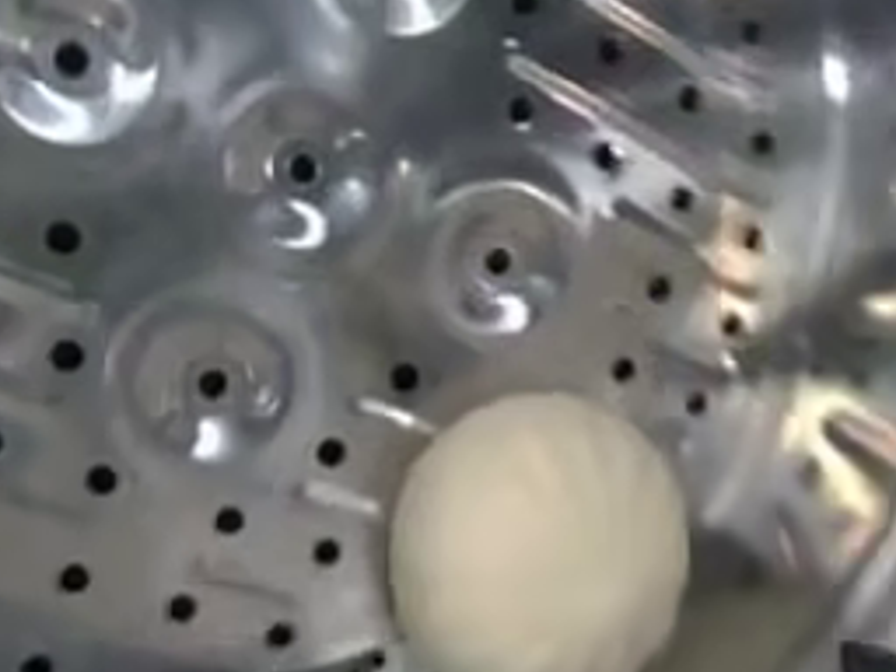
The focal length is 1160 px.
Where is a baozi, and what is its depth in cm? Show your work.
Position in the image: (537, 551)
Opposite edges: (390, 558), (687, 558)
Size in the image = 687 - 390 = 297 px
Physical size ~ 6.9 cm
Depth = focal length * physical size / size in the image = 1160 * 6.9 / 297 = 26.9 cm
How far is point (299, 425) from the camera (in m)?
0.269
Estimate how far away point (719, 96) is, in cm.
29.1
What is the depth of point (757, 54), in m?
0.292
